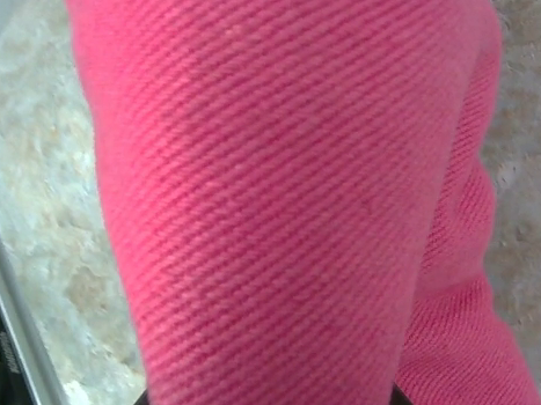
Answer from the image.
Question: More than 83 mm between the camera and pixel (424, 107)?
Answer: no

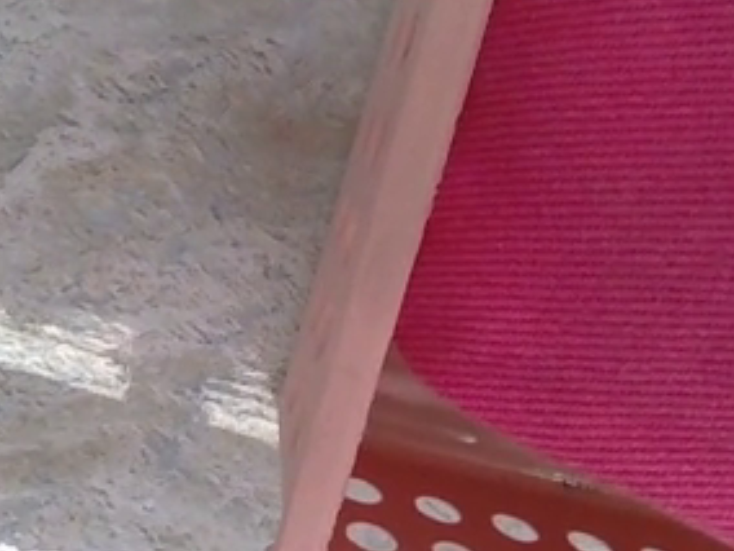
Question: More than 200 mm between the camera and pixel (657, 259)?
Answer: no

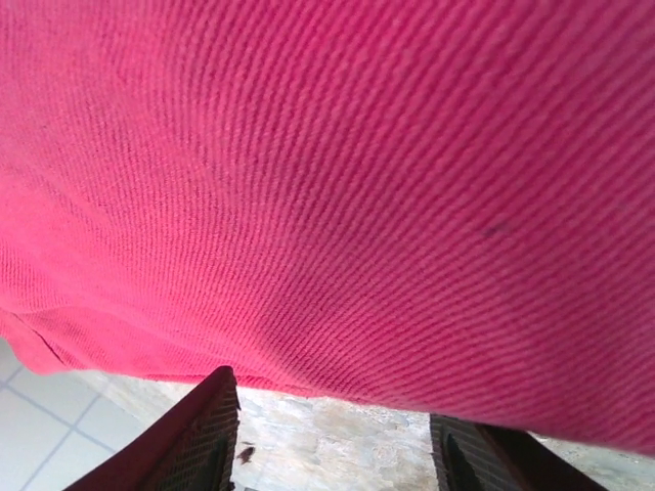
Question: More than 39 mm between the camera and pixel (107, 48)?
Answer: yes

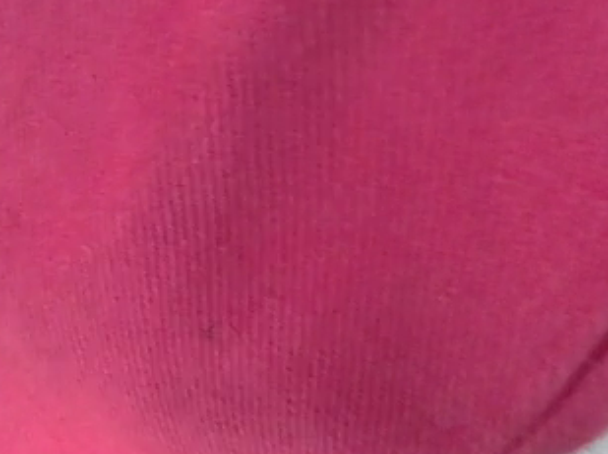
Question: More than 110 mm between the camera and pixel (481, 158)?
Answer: no

